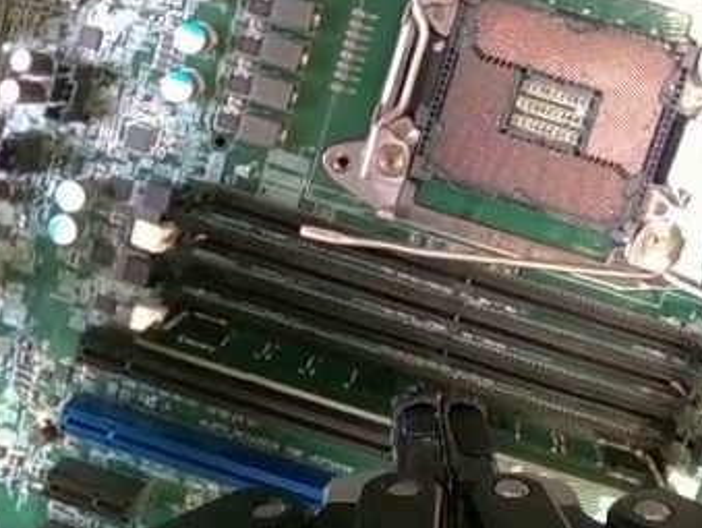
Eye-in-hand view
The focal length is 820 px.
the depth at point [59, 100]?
20.7 centimeters
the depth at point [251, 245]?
21.5 centimeters
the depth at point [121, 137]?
21.7 centimeters
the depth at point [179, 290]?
21.8 centimeters
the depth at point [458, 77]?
20.1 centimeters
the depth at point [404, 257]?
21.0 centimeters
